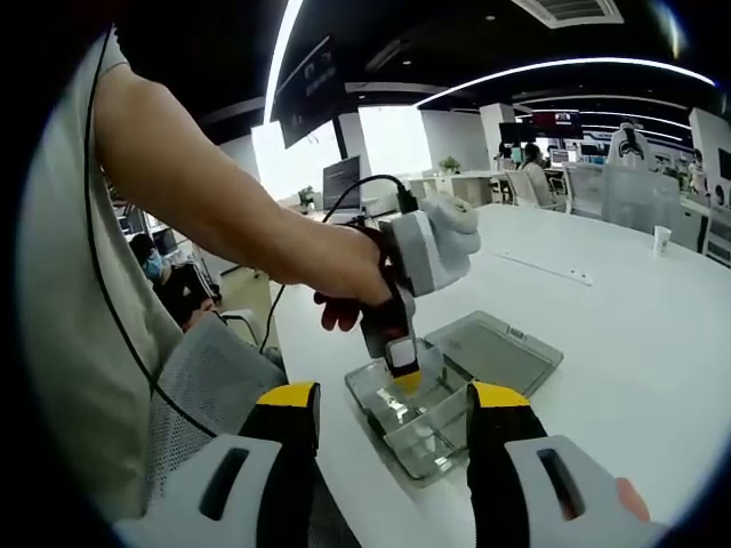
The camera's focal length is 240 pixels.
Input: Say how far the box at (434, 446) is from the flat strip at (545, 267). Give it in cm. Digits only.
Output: 48.2
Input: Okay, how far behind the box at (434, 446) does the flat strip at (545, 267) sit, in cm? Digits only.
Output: 28.0
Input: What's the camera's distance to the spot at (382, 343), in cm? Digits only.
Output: 20.0
